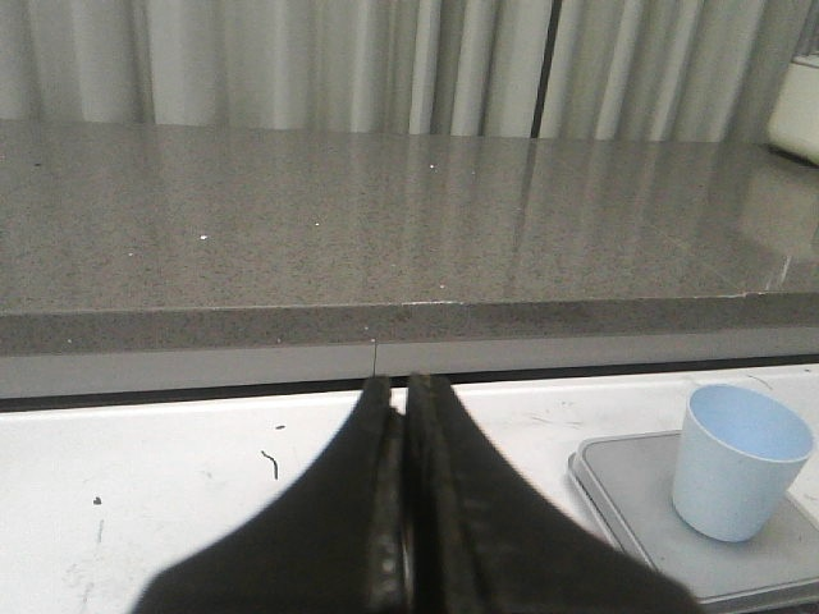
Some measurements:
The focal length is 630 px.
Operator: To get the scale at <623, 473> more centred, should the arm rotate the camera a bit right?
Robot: Yes.
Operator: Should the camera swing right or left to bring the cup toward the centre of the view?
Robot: Right.
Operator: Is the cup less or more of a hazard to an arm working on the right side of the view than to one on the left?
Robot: More.
